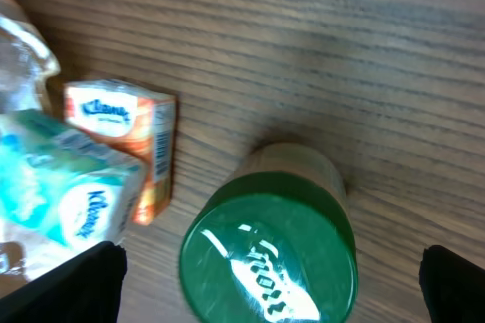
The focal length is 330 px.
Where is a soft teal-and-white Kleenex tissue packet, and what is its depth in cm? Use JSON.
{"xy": [60, 184], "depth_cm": 14.8}
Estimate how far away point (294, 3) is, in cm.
17.4
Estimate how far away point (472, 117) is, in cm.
17.3
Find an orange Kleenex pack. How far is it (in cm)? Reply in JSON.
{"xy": [125, 113], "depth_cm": 17.3}
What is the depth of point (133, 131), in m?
0.174
